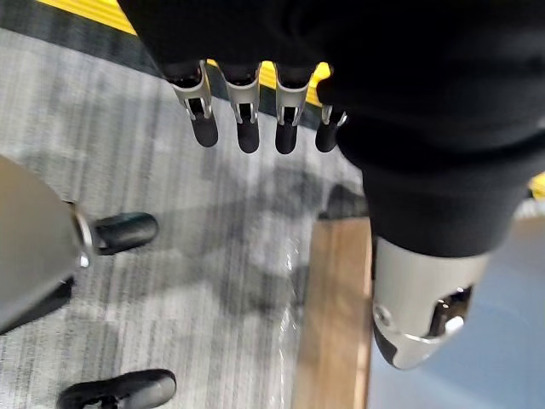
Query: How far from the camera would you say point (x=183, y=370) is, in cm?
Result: 51.1 cm or so.
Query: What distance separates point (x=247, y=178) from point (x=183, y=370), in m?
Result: ~0.413 m
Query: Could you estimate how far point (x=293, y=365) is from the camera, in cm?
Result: 56.2 cm or so.
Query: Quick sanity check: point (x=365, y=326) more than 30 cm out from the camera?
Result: yes
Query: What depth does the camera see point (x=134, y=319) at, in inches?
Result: Maybe 19.0 in.
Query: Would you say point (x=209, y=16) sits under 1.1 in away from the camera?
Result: no
